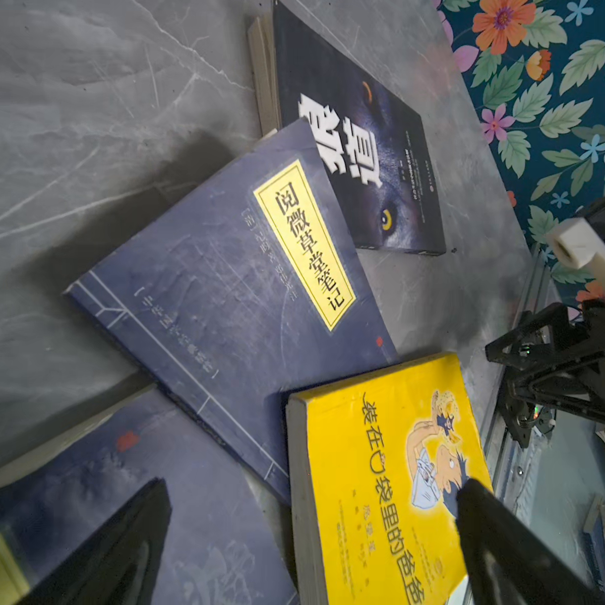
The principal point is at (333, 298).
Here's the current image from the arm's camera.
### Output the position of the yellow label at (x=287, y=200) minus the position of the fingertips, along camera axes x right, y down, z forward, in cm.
[-1.8, -10.5, 9.3]

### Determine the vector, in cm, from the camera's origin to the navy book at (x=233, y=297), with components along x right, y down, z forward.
[-4.2, -0.3, 16.5]

